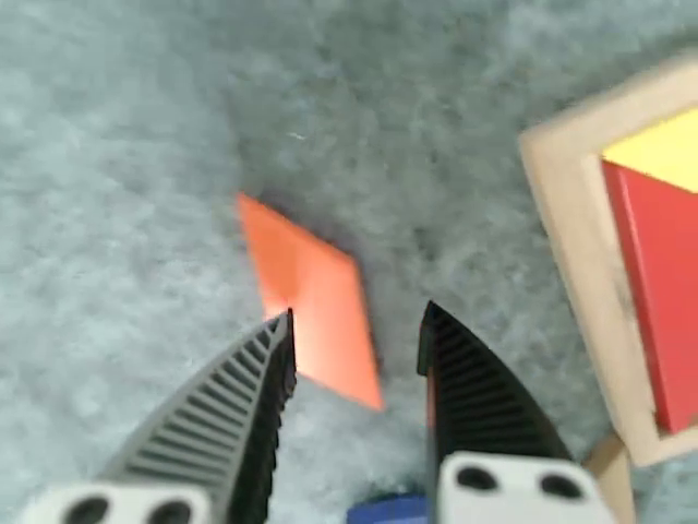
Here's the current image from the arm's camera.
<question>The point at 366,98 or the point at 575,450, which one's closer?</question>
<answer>The point at 366,98</answer>
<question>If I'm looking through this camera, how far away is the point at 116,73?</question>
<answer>11.5 cm</answer>
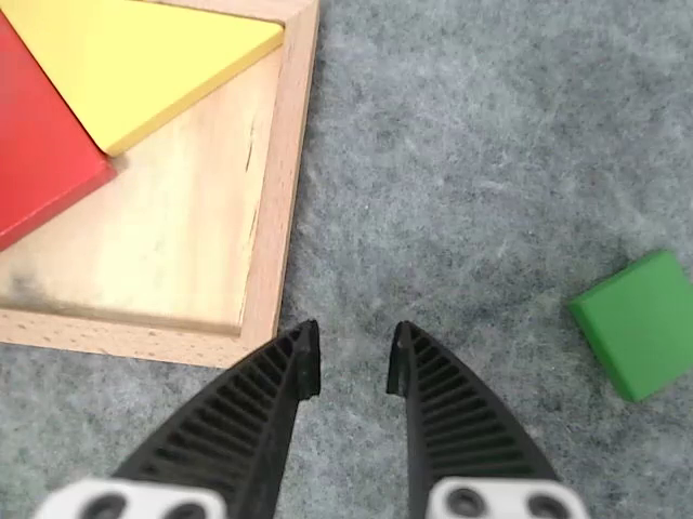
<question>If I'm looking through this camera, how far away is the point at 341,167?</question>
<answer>16.8 cm</answer>
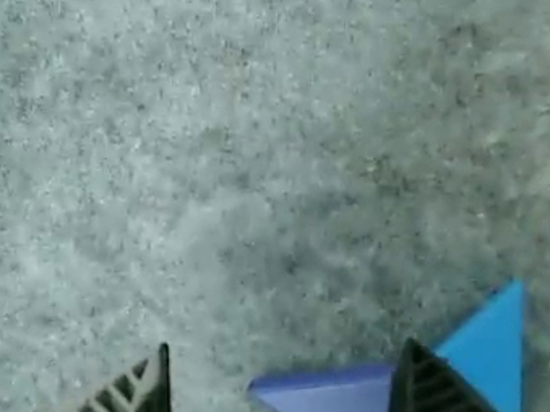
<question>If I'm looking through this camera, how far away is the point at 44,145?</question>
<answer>18.1 cm</answer>
